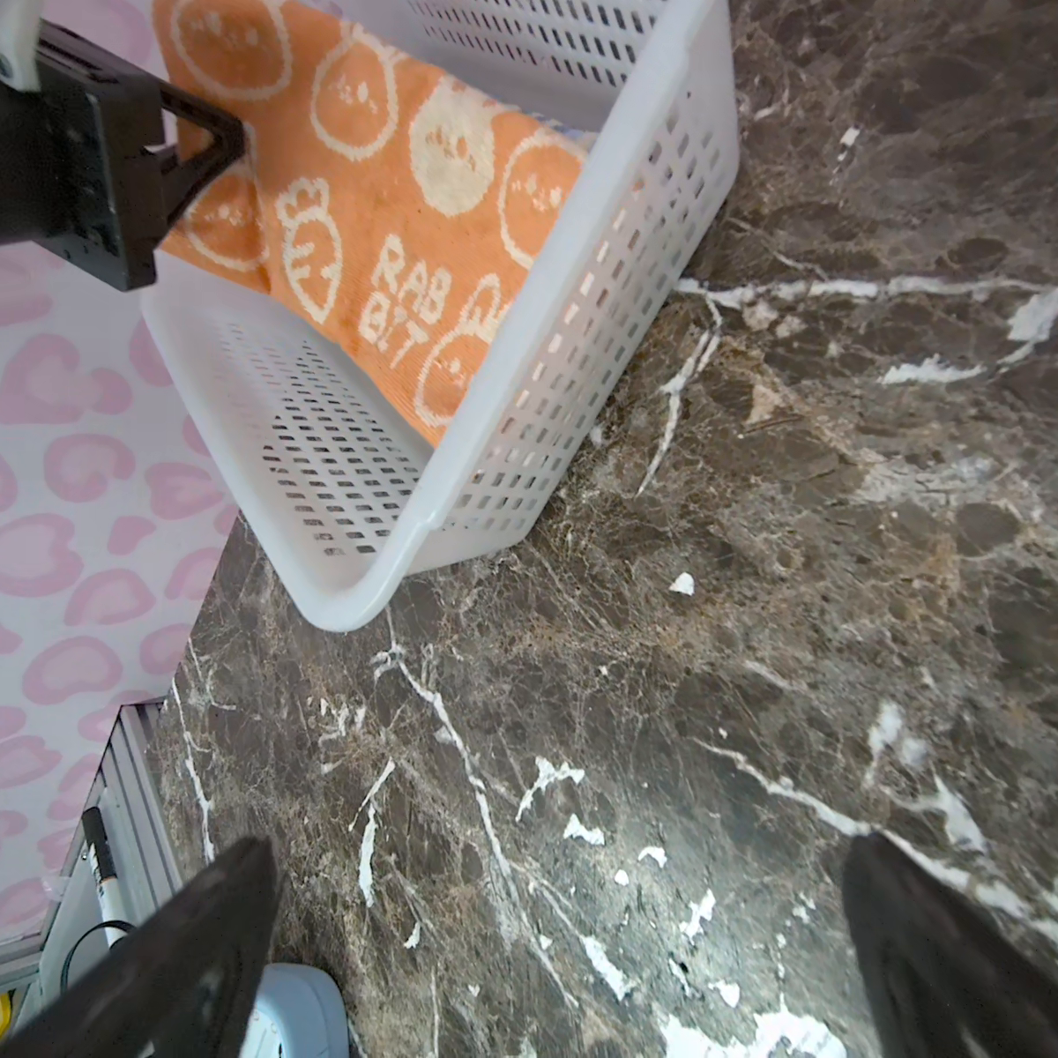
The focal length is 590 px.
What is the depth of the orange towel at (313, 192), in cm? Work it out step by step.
True size: about 12.8 cm
Edges: (262, 290), (390, 47)
Size in the image = sqrt((390 - 262)^2 + (290 - 47)^2) = 275 px
Distance from the camera = focal length * true size / size in the image = 590 * 12.8 / 275 = 27.5 cm
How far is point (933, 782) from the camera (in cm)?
18.5
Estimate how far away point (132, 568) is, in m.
0.532
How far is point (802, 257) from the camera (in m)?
0.233
